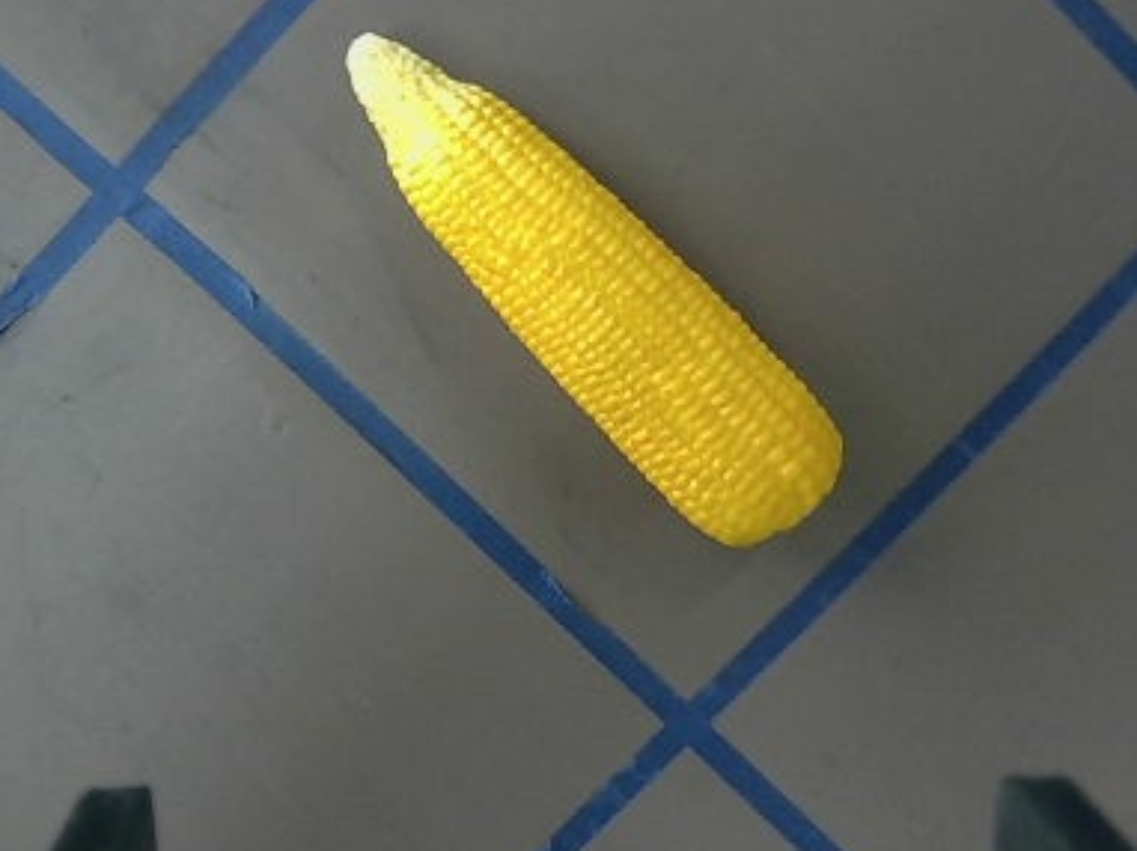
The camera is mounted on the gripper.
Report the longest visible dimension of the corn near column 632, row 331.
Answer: 7.1 in
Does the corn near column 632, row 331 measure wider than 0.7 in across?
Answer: yep
